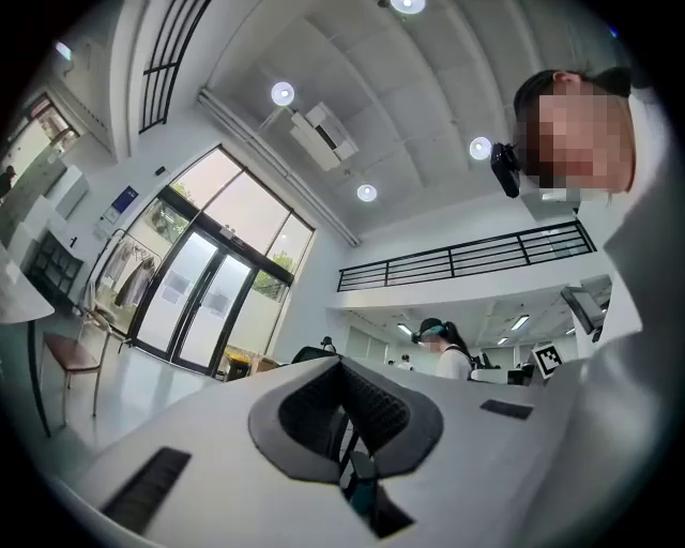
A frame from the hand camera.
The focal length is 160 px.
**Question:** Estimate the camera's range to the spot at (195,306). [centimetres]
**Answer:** About 229.3 cm

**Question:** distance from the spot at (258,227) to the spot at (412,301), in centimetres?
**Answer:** About 384.7 cm

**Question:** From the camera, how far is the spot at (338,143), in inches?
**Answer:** About 114.7 in

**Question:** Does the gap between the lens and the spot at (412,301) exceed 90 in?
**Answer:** Yep

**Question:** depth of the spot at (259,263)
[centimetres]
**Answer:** About 339.6 cm

